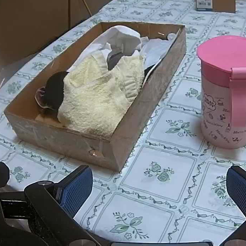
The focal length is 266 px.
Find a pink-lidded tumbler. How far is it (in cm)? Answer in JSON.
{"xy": [231, 95], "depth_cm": 30.0}
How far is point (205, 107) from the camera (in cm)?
35.2
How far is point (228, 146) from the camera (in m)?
0.364
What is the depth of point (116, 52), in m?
0.486
